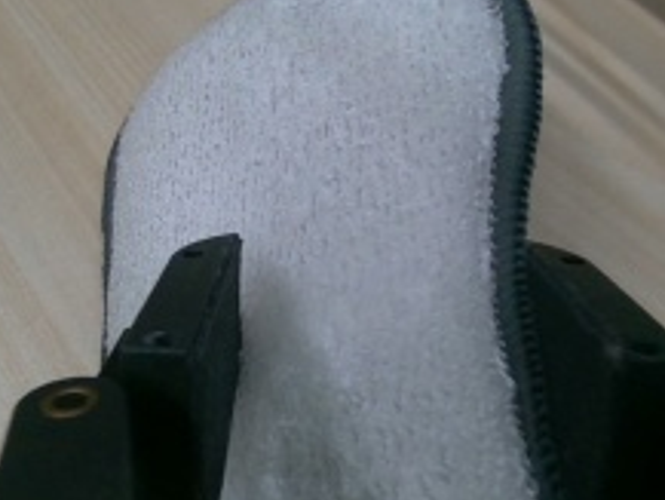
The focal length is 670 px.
Compute the depth of the spot at 16,277 in camera coordinates.

14.8 cm

Depth-wise, the spot at 163,351 or the spot at 663,240: which comes first?

The spot at 163,351

Along the viewing direction, how far away is the spot at 219,311?

8.1 cm

